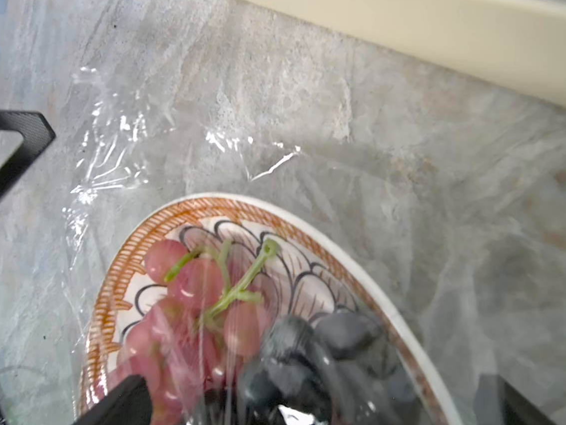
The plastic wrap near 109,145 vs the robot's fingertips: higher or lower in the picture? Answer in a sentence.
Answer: The plastic wrap near 109,145 is higher in the picture.
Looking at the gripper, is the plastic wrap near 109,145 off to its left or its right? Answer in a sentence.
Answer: I'm going with left.
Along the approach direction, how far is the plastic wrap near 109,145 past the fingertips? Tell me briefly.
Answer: Approximately 0.180 m.
